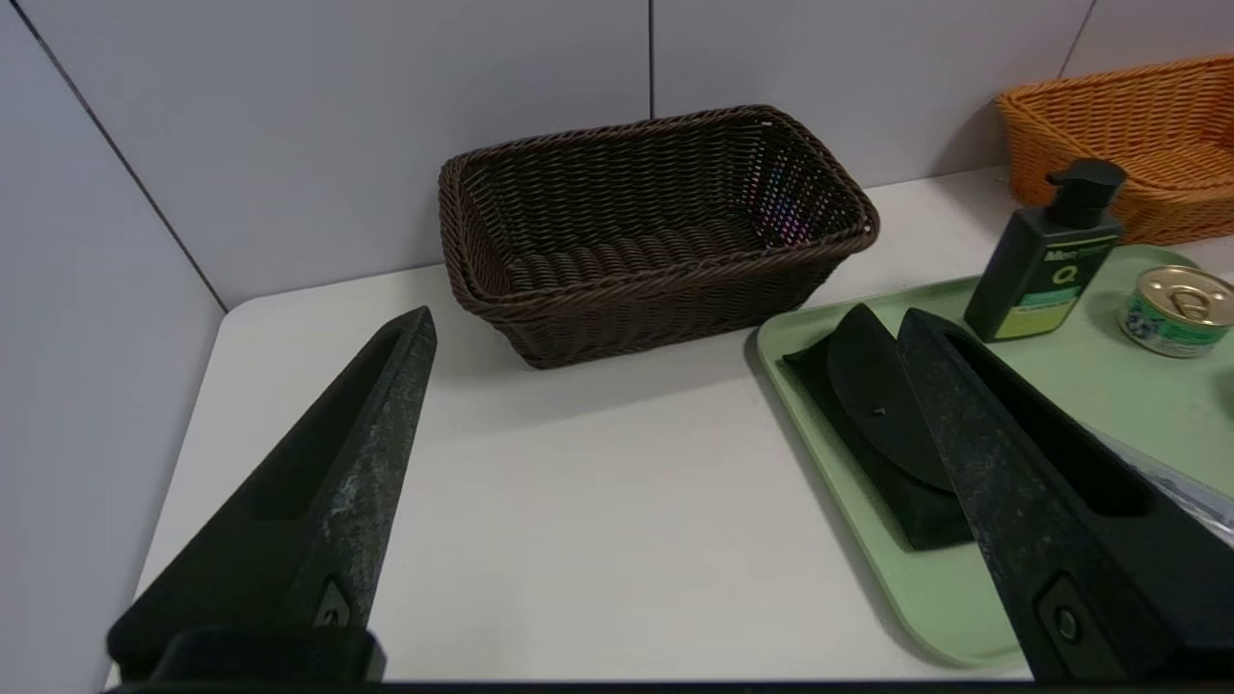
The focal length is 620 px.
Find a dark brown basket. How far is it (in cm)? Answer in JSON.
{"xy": [640, 234], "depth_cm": 57.6}
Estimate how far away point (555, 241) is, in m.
0.56
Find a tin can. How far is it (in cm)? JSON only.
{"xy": [1176, 319], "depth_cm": 43.1}
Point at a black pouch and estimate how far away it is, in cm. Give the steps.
Position in the image: (850, 374)
Edge pixels: (829, 334), (969, 540)
Apparent size = sqrt((969 - 829)^2 + (540 - 334)^2) = 249 px
True size: about 15.4 cm
Distance = focal length * true size / apparent size = 620 * 15.4 / 249 = 38.3 cm
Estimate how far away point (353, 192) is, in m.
0.52
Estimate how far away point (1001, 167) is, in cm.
64.2
